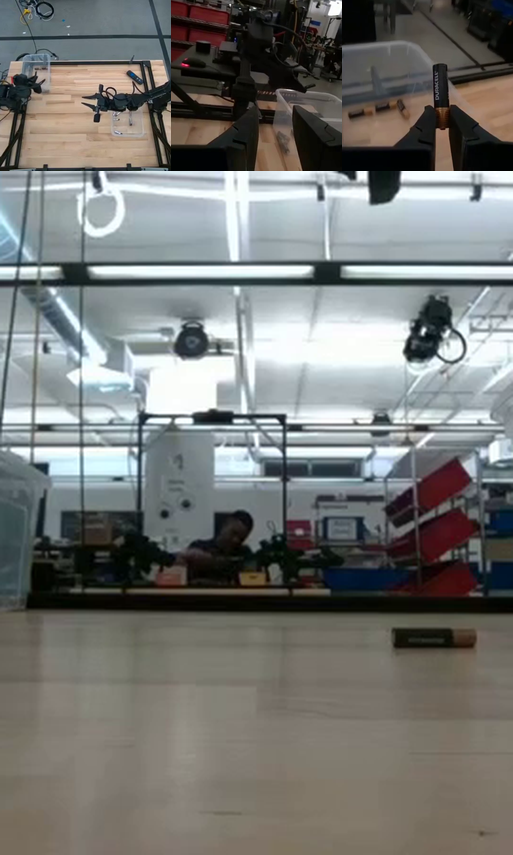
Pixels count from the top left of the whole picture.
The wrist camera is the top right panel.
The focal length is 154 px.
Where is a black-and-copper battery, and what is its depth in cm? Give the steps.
Position in the image: (440, 93)
Edge pixels: (439, 63), (443, 129)
Size in the image = sqrt((443 - 439)^2 + (129 - 63)^2) = 66 px
True size: about 4.3 cm
Depth = focal length * true size / size in the image = 154 * 4.3 / 66 = 10.0 cm
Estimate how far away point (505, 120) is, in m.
0.37
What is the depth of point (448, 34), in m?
2.85
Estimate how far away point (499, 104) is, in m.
0.41
